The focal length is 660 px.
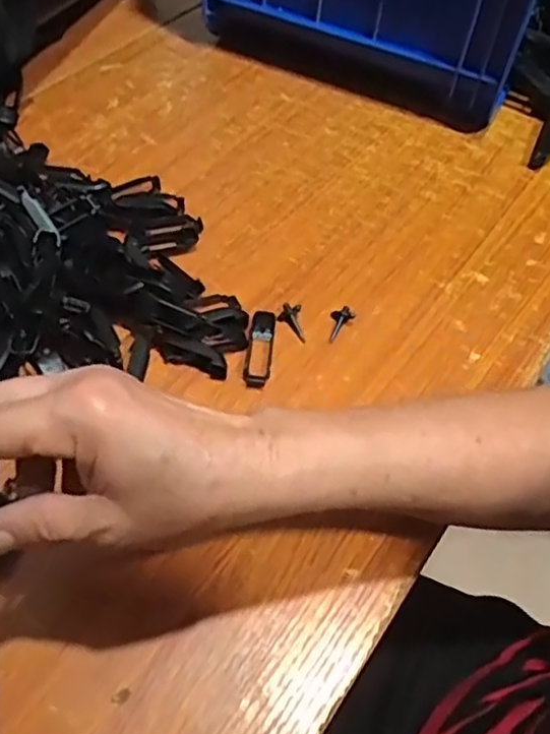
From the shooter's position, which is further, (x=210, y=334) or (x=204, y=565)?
(x=210, y=334)

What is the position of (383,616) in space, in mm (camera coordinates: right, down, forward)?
(58, 133, 357)

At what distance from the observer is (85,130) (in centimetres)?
57.6

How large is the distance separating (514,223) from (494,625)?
1.019ft

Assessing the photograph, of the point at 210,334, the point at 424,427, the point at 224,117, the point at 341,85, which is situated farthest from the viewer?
the point at 341,85

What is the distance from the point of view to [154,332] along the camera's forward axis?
0.438 metres

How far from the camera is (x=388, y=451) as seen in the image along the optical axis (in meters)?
0.298

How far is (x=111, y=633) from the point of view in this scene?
0.342 metres

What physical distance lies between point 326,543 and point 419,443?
3.93 inches

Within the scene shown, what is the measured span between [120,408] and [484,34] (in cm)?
46.8

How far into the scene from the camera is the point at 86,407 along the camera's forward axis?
0.255 m

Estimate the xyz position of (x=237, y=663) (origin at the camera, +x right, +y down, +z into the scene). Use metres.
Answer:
(-0.019, 0.150, 0.338)

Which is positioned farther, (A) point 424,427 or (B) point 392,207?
(B) point 392,207

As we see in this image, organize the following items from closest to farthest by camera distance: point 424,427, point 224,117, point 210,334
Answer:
point 424,427 < point 210,334 < point 224,117

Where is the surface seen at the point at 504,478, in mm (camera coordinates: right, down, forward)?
(106, 51, 308)

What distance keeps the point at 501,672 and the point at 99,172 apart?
1.550 feet

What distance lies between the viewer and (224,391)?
431 mm

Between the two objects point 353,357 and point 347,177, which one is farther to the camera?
point 347,177

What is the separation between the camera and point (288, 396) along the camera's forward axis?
43.2 centimetres

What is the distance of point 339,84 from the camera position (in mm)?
663

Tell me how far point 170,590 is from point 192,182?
0.336m

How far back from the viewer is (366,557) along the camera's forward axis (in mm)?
371

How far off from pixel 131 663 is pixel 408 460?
17.3 cm
